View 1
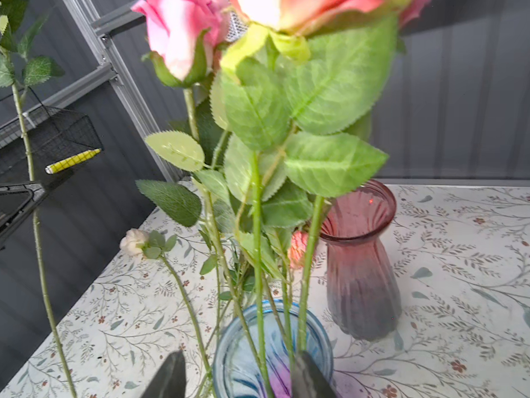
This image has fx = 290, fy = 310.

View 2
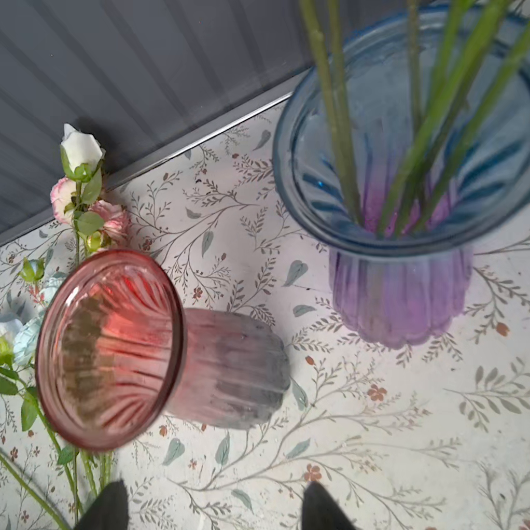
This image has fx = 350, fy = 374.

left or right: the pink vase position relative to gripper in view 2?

left

